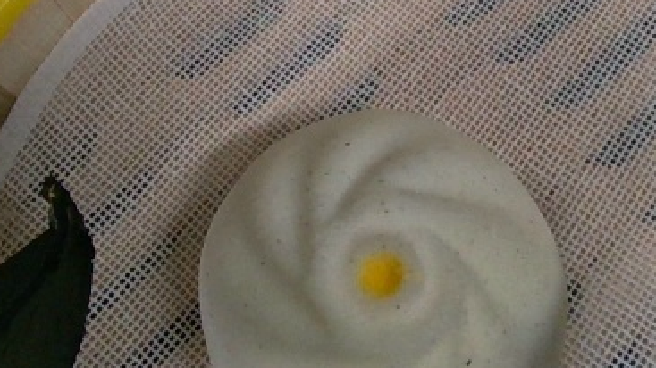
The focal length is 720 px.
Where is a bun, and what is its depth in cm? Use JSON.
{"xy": [379, 322], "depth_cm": 9.3}
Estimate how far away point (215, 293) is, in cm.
10.5
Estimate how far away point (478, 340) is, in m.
0.095
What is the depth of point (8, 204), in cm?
11.6
